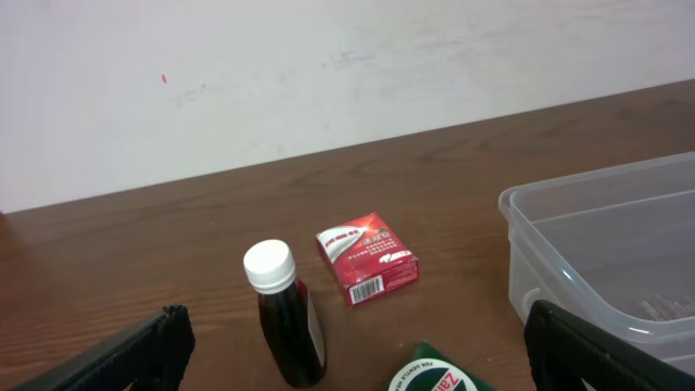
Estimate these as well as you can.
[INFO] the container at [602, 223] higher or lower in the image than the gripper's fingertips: higher
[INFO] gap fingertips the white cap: 0.135 metres
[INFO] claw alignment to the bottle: 0.039 metres left, 0.106 metres down
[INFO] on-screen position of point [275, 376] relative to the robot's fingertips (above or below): below
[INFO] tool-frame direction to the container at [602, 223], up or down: down
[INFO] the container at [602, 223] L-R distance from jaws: 0.201 metres right
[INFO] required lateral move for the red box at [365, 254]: right
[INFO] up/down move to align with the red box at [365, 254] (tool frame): 0.117 metres down
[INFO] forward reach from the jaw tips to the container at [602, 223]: 0.171 metres
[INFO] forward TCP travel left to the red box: 0.195 metres
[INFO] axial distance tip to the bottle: 0.099 metres
